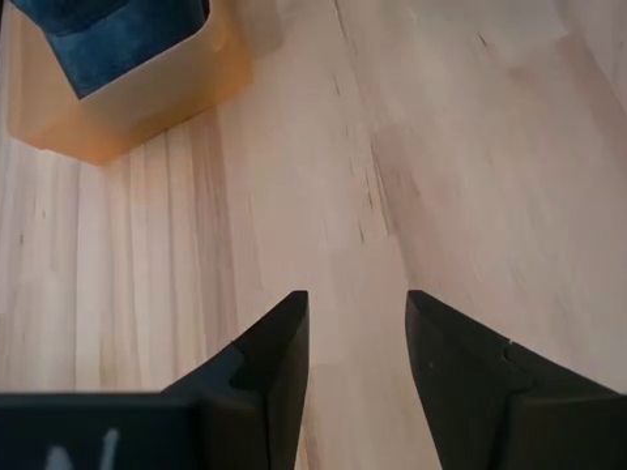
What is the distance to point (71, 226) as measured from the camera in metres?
0.365

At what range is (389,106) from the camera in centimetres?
28.6

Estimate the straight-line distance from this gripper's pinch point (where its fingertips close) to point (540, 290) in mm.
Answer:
154

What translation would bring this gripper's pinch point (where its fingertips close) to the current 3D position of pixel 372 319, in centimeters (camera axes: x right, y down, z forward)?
(2.3, 2.9, 13.7)

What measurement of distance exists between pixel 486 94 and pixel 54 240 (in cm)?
36.1

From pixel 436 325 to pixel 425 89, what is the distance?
235 mm

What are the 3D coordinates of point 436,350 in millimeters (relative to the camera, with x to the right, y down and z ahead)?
(24, 23, 82)

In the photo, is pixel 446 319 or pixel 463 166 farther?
pixel 463 166

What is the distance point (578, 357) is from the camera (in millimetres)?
204

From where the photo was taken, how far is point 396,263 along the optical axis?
0.252 m

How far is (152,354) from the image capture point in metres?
0.295

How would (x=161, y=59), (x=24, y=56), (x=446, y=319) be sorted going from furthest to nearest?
(x=24, y=56)
(x=161, y=59)
(x=446, y=319)

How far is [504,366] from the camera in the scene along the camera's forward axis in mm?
65

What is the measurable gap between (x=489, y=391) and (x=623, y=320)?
0.620 feet

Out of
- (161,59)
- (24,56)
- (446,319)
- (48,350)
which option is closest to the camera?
(446,319)

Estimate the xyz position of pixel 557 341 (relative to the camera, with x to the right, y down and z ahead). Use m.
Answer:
(0.123, 0.054, 0.210)

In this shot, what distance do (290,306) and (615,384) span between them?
18.8 centimetres

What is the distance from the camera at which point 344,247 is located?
0.876ft

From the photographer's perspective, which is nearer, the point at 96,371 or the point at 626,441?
the point at 626,441

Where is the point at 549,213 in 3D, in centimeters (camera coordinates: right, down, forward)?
(13.0, -1.2, 22.9)

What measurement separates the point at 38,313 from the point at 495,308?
0.347 metres

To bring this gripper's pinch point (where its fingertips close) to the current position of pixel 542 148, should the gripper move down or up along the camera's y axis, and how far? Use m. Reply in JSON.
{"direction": "up", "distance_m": 0.070}

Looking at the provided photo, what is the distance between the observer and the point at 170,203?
1.089ft

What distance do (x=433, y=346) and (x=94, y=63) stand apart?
36.2cm

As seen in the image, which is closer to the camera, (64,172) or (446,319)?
(446,319)

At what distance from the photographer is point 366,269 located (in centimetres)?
25.8

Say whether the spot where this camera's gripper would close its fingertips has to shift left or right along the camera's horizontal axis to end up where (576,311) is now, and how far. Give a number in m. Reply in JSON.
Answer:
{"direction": "right", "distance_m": 0.122}
